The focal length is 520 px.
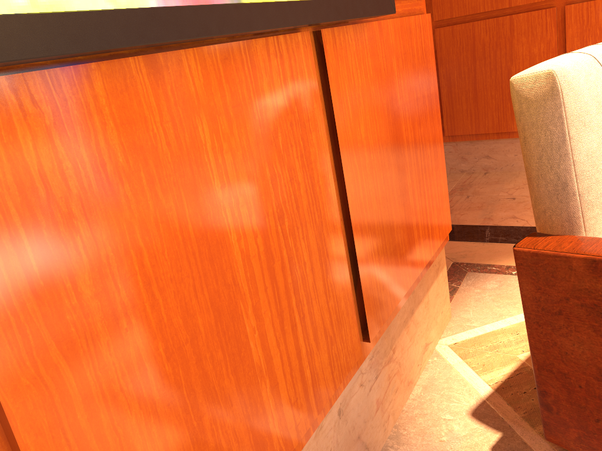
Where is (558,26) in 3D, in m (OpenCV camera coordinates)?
(1.59, -1.10, 3.21)

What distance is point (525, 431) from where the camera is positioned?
142cm

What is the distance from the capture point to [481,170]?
378 centimetres

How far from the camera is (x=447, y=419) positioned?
4.96 feet

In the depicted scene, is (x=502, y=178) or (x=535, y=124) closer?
(x=535, y=124)

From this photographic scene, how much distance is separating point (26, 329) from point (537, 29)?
11.3 feet

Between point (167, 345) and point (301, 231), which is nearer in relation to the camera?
point (167, 345)

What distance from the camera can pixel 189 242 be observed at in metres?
0.76

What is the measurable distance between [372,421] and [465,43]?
2833 mm

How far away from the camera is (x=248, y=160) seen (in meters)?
0.87

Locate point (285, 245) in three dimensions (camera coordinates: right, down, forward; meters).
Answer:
(-0.03, 0.08, 0.97)

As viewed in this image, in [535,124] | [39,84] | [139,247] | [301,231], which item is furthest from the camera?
[535,124]

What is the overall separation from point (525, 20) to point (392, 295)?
8.54ft

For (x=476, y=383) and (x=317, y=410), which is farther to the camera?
(x=476, y=383)

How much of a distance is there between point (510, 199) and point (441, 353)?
5.35 feet

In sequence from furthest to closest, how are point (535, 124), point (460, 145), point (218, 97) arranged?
point (460, 145)
point (535, 124)
point (218, 97)

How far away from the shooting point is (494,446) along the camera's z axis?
4.55ft

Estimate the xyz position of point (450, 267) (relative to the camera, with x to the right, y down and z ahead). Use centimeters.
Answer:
(70, 29, 243)

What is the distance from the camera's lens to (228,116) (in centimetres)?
83

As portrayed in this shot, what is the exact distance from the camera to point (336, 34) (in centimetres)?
113

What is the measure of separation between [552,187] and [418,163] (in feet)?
1.51

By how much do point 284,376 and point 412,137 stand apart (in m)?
0.85

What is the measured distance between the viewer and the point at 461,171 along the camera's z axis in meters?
3.86
